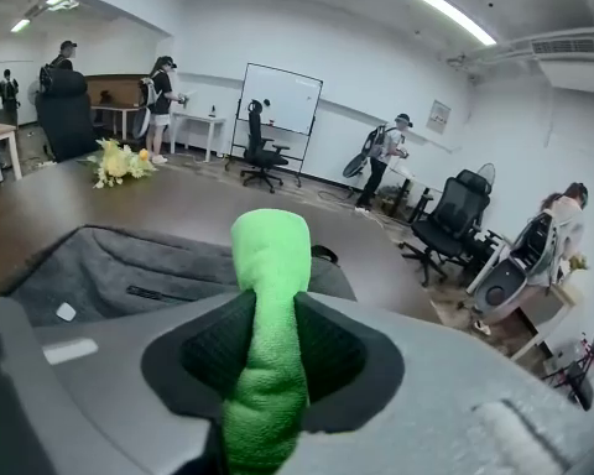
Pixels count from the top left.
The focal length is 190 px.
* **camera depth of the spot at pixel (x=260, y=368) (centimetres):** 9.7
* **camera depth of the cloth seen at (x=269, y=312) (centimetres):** 10.2
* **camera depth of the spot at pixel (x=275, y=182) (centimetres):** 276.8
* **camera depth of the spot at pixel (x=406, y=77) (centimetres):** 220.7
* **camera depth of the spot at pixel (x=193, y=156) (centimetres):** 276.5
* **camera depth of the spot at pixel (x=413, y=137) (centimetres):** 282.2
